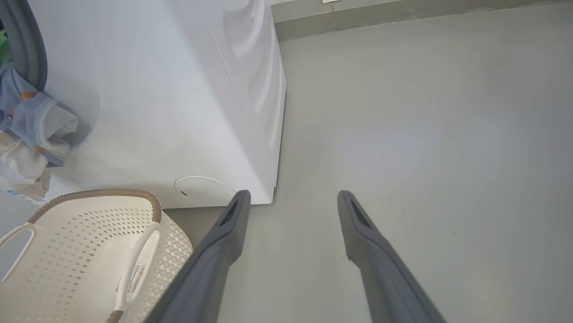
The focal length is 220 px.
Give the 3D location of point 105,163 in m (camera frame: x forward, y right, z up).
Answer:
(0.338, -0.287, -0.003)

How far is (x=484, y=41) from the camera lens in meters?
0.611

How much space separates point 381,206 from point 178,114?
0.353 meters

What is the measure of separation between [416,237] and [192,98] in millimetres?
380

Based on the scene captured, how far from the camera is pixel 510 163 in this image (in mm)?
385

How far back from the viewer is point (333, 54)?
730 mm

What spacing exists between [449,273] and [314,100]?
0.472 m

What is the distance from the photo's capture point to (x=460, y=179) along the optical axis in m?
0.389

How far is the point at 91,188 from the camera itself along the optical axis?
0.408 meters

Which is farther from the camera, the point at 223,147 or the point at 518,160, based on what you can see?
the point at 518,160

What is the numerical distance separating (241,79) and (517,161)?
0.501 metres

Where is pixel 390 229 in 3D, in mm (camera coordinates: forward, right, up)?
(367, 172, -114)

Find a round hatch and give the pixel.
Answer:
(204,186)

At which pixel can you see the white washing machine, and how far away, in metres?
(157, 89), 0.228 metres

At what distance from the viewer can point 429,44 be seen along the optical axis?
0.653m

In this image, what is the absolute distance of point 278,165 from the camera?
50.1cm

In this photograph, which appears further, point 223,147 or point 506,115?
point 506,115

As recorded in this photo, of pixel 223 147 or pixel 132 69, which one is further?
pixel 223 147

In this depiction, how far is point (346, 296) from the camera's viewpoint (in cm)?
32.5
